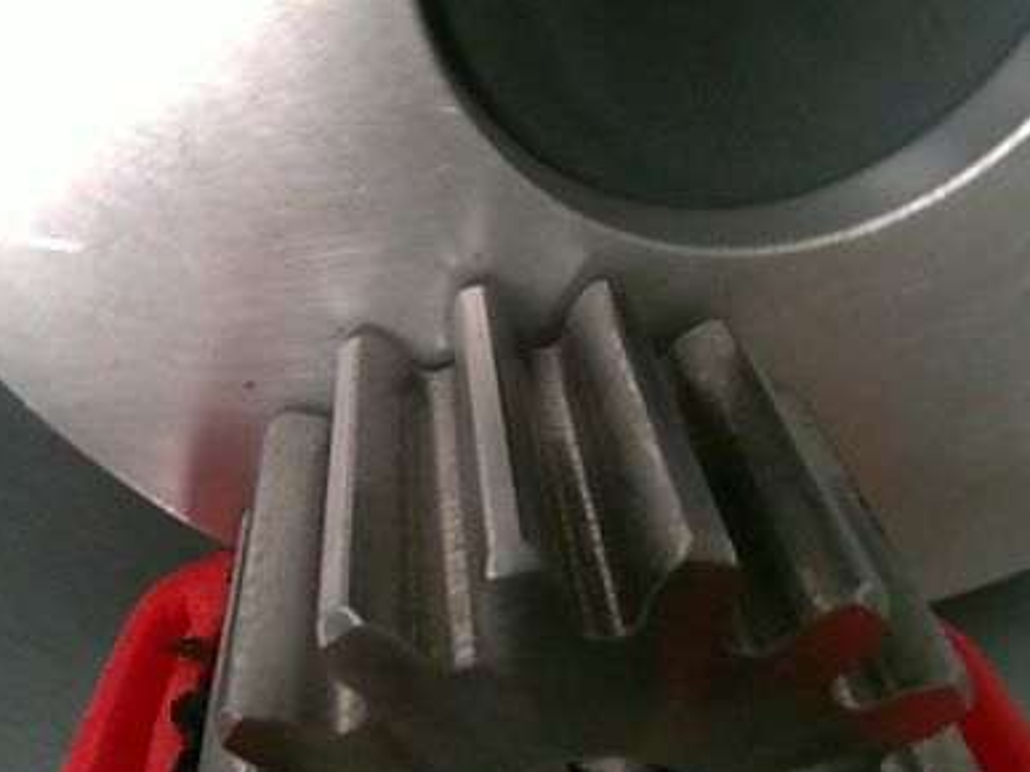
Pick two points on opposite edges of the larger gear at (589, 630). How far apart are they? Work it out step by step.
True size ≈ 4.6 cm
Edge pixels: (227, 630), (940, 630)
Apparent size = 940 - 227 = 713 px
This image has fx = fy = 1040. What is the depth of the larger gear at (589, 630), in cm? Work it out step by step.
Depth = focal length · true size / apparent size = 1040 · 4.6 / 713 = 6.7 cm
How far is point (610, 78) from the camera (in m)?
0.079
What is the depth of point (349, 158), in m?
0.075
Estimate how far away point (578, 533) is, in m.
0.064
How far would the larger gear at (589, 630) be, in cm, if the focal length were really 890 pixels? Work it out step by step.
Depth = focal length · true size / apparent size = 890 · 4.6 / 713 = 5.7 cm
